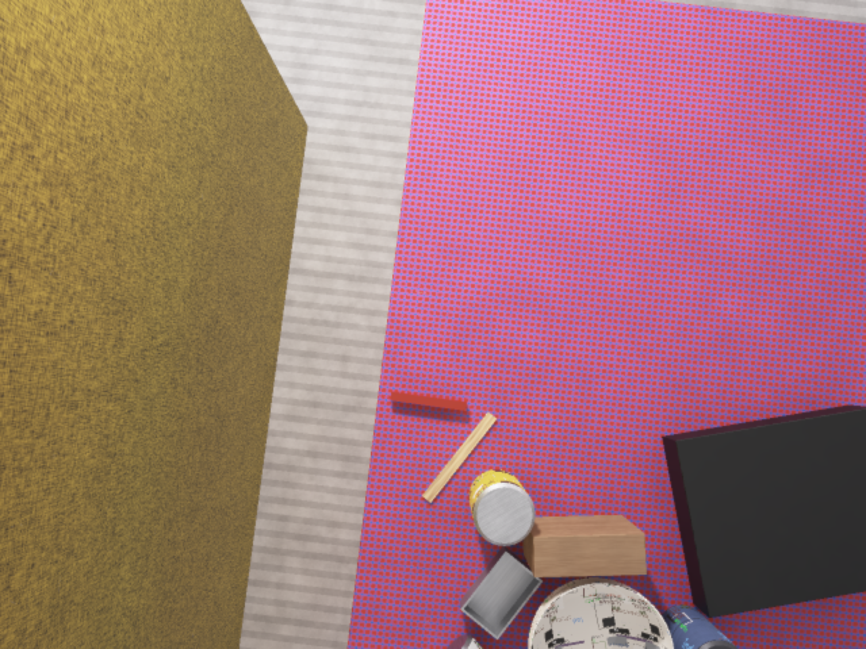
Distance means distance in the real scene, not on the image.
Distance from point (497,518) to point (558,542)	8.0 cm
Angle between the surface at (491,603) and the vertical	90°
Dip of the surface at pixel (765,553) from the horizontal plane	0°
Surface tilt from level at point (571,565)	0°
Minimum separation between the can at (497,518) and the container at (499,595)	2.8 cm
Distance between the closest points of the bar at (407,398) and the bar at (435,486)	2.6 cm
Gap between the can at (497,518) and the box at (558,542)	0.7 cm
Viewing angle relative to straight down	4°
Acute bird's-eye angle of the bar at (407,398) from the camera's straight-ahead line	78°
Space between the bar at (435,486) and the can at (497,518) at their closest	2.8 cm
